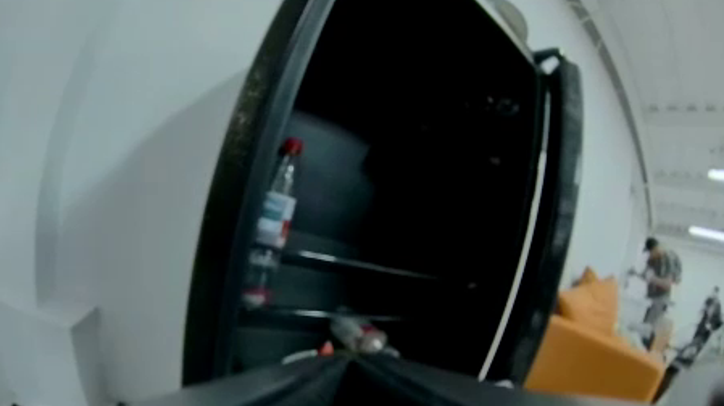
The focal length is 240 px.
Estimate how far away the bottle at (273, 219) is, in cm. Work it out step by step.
Physical span ≈ 30.9 cm
Edges: (252, 308), (294, 139)
Span in the image = √((294 − 252)² + (308 − 139)²) = 174 px
Distance from the camera = focal length × physical span / span in the image = 240 × 30.9 / 174 = 42.6 cm
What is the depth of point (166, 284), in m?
0.440
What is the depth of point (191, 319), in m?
0.146
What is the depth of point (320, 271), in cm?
50.1
